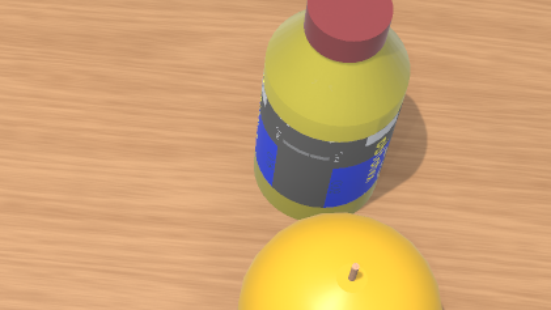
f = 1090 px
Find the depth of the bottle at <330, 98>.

38.6cm.

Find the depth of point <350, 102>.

38.7cm.

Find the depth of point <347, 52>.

37.2cm.

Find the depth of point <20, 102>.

48.0cm.

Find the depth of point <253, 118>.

48.5cm.

